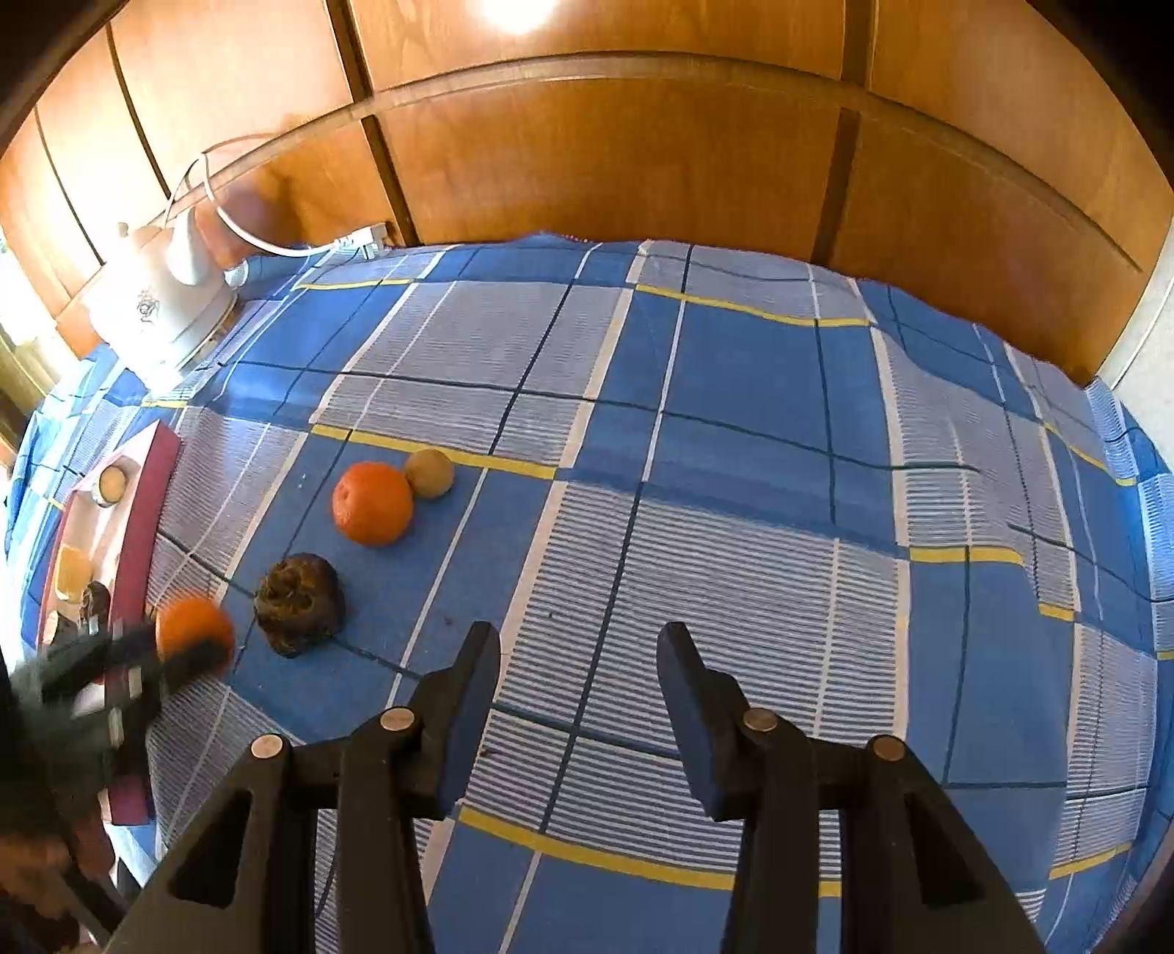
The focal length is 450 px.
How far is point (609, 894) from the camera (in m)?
0.120
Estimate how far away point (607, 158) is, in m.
0.269
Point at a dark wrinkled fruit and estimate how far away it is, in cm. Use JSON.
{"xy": [299, 602], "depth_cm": 16.8}
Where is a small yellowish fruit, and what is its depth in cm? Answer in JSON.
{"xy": [430, 474], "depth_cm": 20.2}
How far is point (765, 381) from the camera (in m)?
0.229
